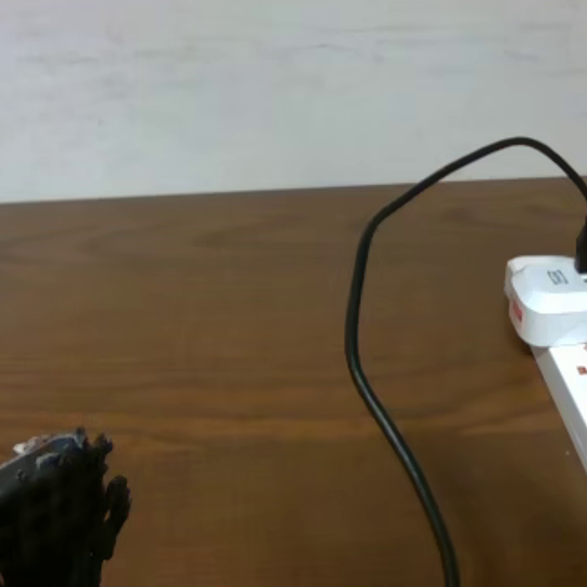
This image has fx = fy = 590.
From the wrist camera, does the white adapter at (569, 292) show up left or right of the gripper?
right
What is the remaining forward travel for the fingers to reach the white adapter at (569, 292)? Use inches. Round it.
9 inches
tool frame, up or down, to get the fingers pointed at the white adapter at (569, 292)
down
